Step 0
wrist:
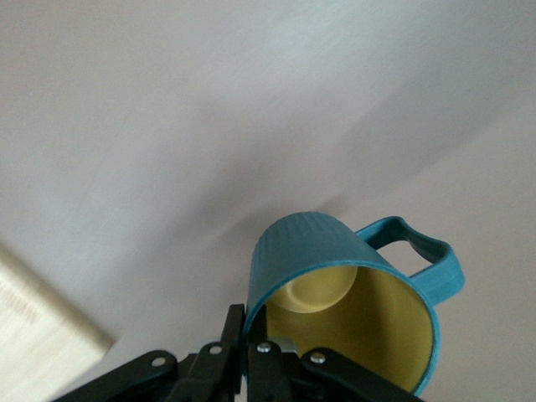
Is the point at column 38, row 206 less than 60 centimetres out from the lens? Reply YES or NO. YES.
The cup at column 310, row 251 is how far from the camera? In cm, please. Approximately 14 centimetres.
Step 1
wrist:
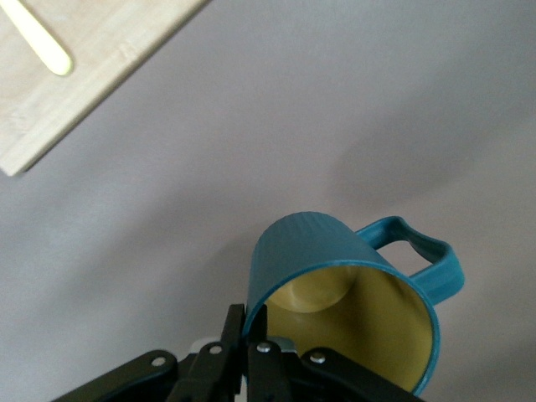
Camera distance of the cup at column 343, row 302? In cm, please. 21 centimetres or so.
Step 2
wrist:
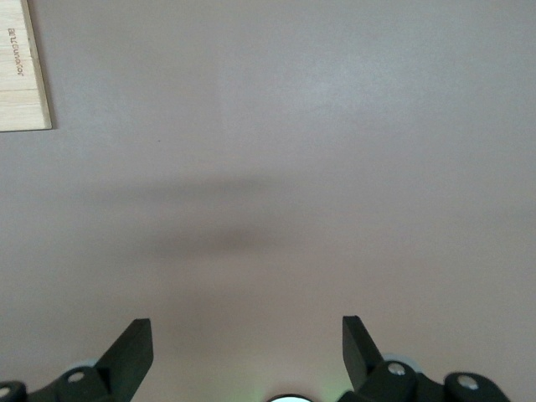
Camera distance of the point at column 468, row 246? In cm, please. Roughly 57 centimetres from the viewpoint.
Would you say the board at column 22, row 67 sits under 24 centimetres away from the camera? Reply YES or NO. NO.
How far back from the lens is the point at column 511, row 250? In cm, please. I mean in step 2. Looks like 56 centimetres.
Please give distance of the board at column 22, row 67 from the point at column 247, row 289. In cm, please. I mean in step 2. 53 centimetres
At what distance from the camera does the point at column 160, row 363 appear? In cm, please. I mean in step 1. Roughly 11 centimetres from the viewpoint.
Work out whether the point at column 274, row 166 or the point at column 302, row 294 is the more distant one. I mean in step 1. It's the point at column 274, row 166.
